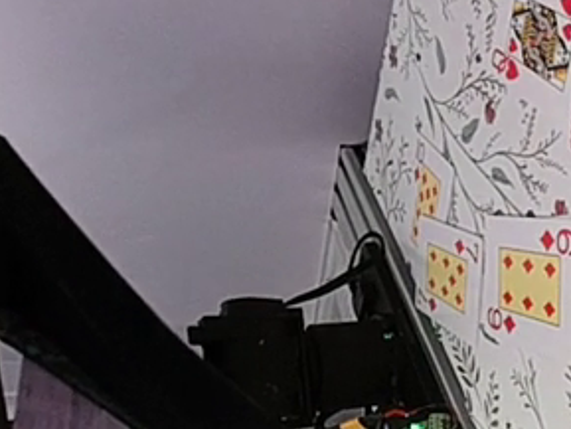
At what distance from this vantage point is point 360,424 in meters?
0.39

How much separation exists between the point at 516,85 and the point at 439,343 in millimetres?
174

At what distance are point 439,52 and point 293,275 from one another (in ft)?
1.22

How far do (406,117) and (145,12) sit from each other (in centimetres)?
22.5

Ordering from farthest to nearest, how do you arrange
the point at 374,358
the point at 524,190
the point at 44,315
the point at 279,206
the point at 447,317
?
the point at 279,206 > the point at 374,358 > the point at 447,317 > the point at 524,190 > the point at 44,315

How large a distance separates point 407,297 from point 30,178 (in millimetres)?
395

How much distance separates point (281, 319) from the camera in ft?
1.41

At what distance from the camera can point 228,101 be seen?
1.902ft

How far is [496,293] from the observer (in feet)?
1.10

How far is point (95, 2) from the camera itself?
0.50m

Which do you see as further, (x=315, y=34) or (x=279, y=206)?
(x=279, y=206)

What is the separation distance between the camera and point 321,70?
22.66 inches

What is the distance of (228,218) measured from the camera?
2.155 feet

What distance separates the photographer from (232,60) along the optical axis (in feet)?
1.83

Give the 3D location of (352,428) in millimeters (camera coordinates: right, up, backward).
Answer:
(41, -130, -396)

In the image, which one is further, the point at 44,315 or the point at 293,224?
the point at 293,224

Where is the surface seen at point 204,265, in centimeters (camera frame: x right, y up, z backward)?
(-8.3, -5.3, -68.6)

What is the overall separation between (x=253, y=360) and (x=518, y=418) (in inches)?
6.71

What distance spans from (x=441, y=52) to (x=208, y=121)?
253mm

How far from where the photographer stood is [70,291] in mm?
83

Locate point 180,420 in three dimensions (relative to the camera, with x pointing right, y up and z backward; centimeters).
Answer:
(-1.2, -2.4, -7.7)

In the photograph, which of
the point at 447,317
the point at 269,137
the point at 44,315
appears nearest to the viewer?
the point at 44,315

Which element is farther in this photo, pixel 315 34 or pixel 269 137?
pixel 269 137
